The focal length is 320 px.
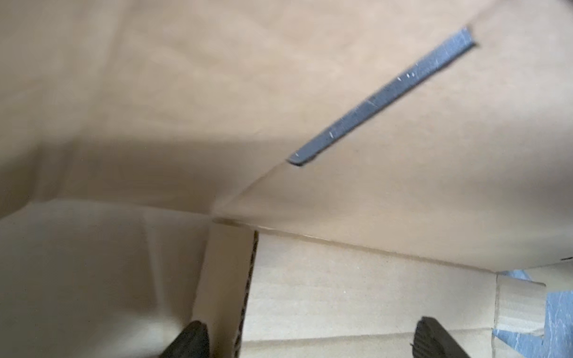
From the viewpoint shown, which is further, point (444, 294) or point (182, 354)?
point (444, 294)

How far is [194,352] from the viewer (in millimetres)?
93

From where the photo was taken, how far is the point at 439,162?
81 millimetres

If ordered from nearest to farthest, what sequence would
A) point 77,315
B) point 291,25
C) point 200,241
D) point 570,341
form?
point 291,25
point 77,315
point 200,241
point 570,341

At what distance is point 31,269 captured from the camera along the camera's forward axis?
0.11 metres

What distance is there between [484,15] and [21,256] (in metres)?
0.14

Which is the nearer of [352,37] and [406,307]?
[352,37]

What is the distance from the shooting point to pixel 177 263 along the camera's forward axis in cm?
13.4

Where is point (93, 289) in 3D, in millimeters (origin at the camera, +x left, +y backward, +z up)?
(67, -119, -36)

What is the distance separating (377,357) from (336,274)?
56mm

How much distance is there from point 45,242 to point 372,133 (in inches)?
4.37

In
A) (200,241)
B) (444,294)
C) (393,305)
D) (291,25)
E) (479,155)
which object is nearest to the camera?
(291,25)

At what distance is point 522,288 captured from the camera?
26.4cm

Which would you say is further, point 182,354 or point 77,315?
point 77,315

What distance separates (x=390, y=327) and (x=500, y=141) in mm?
148

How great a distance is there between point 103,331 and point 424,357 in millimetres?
106

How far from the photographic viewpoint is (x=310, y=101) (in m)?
0.06

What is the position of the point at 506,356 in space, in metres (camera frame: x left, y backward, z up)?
(-0.188, -0.261, -0.141)

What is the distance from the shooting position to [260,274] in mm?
139

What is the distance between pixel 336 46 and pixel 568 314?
0.53m

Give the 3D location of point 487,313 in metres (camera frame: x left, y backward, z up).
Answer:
(-0.165, -0.252, -0.103)

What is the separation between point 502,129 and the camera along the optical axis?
0.07 metres

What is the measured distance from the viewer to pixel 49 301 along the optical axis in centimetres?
11.3
